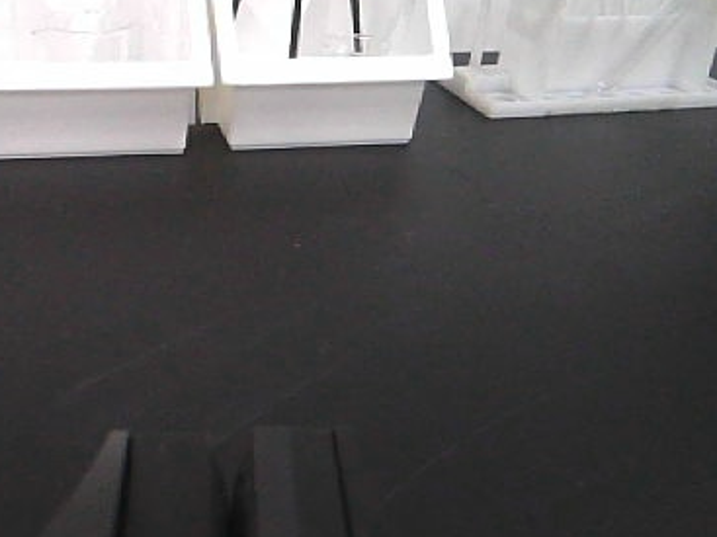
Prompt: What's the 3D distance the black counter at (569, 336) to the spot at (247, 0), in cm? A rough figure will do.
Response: 33

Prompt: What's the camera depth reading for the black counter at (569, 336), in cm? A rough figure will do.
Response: 48

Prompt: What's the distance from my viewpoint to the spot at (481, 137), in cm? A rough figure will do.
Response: 70

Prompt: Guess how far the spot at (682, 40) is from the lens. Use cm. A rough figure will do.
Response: 79

